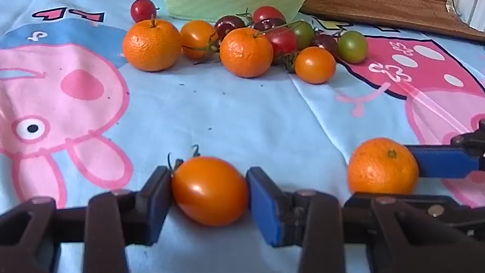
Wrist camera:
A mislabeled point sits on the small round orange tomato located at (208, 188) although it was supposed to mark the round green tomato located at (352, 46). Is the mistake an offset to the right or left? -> left
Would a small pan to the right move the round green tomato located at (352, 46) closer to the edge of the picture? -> no
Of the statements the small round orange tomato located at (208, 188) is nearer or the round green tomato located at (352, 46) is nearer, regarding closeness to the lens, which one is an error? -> the round green tomato is nearer
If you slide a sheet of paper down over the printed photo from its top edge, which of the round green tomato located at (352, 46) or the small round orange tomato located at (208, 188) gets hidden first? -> the round green tomato
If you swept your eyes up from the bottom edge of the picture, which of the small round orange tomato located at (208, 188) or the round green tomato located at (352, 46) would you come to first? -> the small round orange tomato
